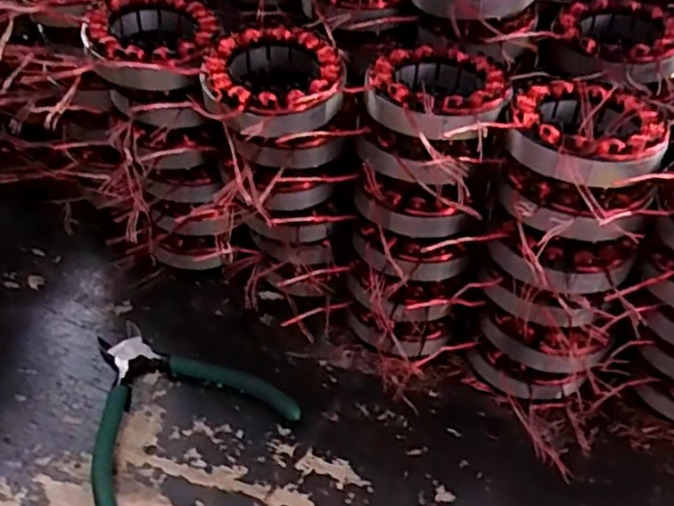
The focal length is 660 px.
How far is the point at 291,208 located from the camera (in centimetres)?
43.5

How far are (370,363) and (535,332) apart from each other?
11.9 centimetres

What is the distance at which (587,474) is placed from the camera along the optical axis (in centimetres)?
41.3

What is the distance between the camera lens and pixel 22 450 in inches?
16.20

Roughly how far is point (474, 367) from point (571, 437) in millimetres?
77

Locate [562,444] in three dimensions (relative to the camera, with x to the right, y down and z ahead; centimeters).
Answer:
(14.6, 12.4, 42.9)

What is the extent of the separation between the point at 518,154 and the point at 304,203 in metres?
0.142

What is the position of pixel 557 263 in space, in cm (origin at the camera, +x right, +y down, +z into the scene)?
(12.5, 0.6, 37.5)

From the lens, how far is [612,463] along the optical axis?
41.9 centimetres

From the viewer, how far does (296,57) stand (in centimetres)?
42.9

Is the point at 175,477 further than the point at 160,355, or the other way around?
the point at 160,355

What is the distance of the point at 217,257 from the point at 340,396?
0.143 metres

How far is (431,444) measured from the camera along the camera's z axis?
426 mm

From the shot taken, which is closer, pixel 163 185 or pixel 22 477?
pixel 22 477

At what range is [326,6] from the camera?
0.473 m

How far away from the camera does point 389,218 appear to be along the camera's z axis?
416 mm

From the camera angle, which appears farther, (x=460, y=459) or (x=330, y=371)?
(x=330, y=371)

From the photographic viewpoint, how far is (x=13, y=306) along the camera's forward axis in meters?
0.501

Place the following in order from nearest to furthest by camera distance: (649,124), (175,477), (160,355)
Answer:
(649,124) < (175,477) < (160,355)

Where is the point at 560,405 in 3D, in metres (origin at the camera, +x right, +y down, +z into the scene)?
(0.151, 0.103, 0.446)

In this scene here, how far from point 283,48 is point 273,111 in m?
0.076

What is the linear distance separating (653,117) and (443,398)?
0.220m

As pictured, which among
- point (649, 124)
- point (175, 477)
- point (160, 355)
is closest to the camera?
point (649, 124)
